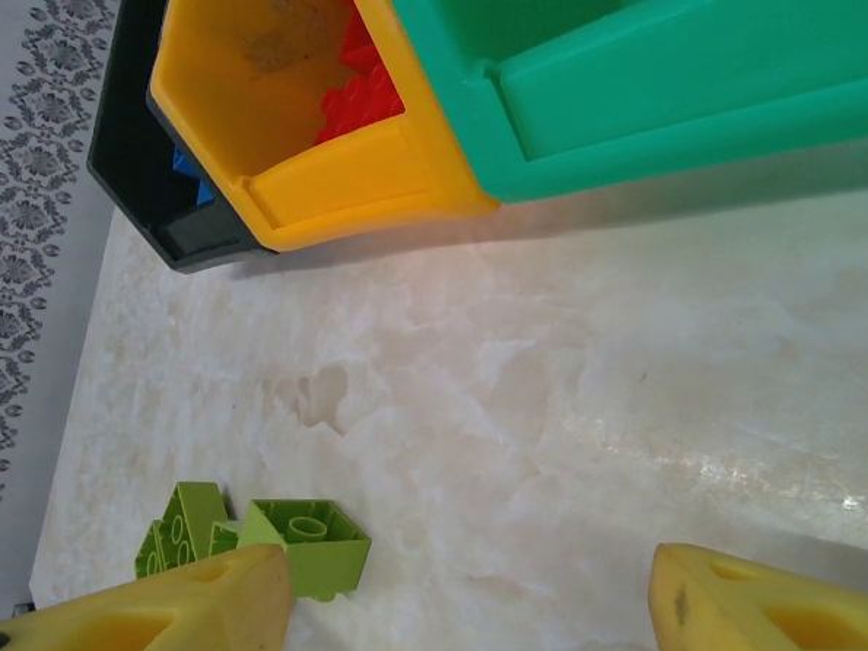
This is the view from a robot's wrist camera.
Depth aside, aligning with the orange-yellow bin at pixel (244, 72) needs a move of 7.9 cm to the left and 7.5 cm up.
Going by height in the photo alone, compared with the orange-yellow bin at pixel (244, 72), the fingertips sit lower.
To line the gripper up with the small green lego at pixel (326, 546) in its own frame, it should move 4.5 cm to the left and 6.2 cm down.
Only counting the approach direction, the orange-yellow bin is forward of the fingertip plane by 15.9 cm.
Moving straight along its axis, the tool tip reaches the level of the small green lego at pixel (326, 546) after 7.0 cm.
